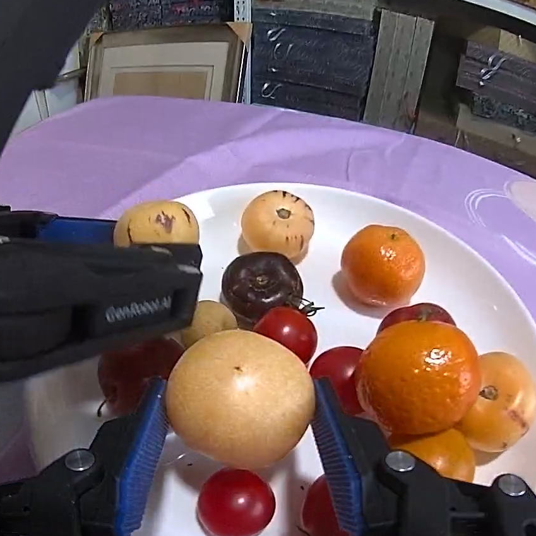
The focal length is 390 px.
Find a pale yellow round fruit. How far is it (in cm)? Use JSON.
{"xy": [242, 397], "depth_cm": 10.6}
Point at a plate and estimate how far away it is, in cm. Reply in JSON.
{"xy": [516, 331], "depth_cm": 17.1}
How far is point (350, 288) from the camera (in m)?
0.212
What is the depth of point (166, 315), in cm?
11.3
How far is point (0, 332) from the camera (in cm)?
6.5
